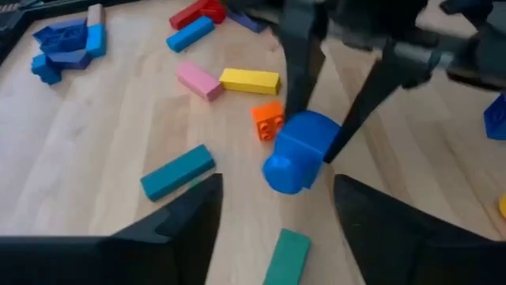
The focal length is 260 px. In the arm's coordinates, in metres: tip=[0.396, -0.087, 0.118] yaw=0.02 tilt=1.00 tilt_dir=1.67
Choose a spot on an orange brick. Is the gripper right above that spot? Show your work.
Orange brick: pixel (267, 114)
Spot straight below the gripper: (286, 255)
Offset right in the image ≈ -0.009 m
Offset up in the image ≈ 0.127 m
Image right, in the arm's axes = (cos(yaw), sin(yaw)) = (cos(0.02), sin(0.02)) = (1.000, 0.020)
Image up, in the arm's axes = (-sin(yaw), cos(yaw)) = (-0.020, 1.000)
Move = offset right × image right + offset up × image up = -0.009 × (1.000, 0.020) + 0.127 × (-0.020, 1.000) = (-0.012, 0.127) m
New position = tip + move = (0.396, -0.087) + (-0.012, 0.127) = (0.384, 0.040) m
Distance to move = √((-0.012)² + 0.127²) = 0.128 m
Lined up (within 0.02 m)? 0.128 ≥ 0.02, so no
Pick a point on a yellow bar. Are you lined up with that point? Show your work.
Yellow bar: pixel (254, 81)
Spot straight below the gripper: (286, 255)
Offset right in the image ≈ -0.025 m
Offset up in the image ≈ 0.194 m
Image right, in the arm's axes = (cos(yaw), sin(yaw)) = (cos(0.02), sin(0.02)) = (1.000, 0.020)
Image up, in the arm's axes = (-sin(yaw), cos(yaw)) = (-0.020, 1.000)
Move = offset right × image right + offset up × image up = -0.025 × (1.000, 0.020) + 0.194 × (-0.020, 1.000) = (-0.029, 0.194) m
New position = tip + move = (0.396, -0.087) + (-0.029, 0.194) = (0.367, 0.107) m
Distance to move = √((-0.029)² + 0.194²) = 0.196 m
Lined up (within 0.02 m)? 0.196 ≥ 0.02, so no
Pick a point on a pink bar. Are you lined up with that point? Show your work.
Pink bar: pixel (194, 77)
Spot straight below the gripper: (286, 255)
Offset right in the image ≈ -0.102 m
Offset up in the image ≈ 0.212 m
Image right, in the arm's axes = (cos(yaw), sin(yaw)) = (cos(0.02), sin(0.02)) = (1.000, 0.020)
Image up, in the arm's axes = (-sin(yaw), cos(yaw)) = (-0.020, 1.000)
Move = offset right × image right + offset up × image up = -0.102 × (1.000, 0.020) + 0.212 × (-0.020, 1.000) = (-0.106, 0.210) m
New position = tip + move = (0.396, -0.087) + (-0.106, 0.210) = (0.290, 0.123) m
Distance to move = √((-0.106)² + 0.210²) = 0.235 m
Lined up (within 0.02 m)? 0.235 ≥ 0.02, so no
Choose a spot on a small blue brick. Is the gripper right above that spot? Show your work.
Small blue brick: pixel (201, 27)
Spot straight below the gripper: (286, 255)
Offset right in the image ≈ -0.106 m
Offset up in the image ≈ 0.323 m
Image right, in the arm's axes = (cos(yaw), sin(yaw)) = (cos(0.02), sin(0.02)) = (1.000, 0.020)
Image up, in the arm's axes = (-sin(yaw), cos(yaw)) = (-0.020, 1.000)
Move = offset right × image right + offset up × image up = -0.106 × (1.000, 0.020) + 0.323 × (-0.020, 1.000) = (-0.112, 0.321) m
New position = tip + move = (0.396, -0.087) + (-0.112, 0.321) = (0.284, 0.234) m
Distance to move = √((-0.112)² + 0.321²) = 0.340 m
Lined up (within 0.02 m)? 0.340 ≥ 0.02, so no
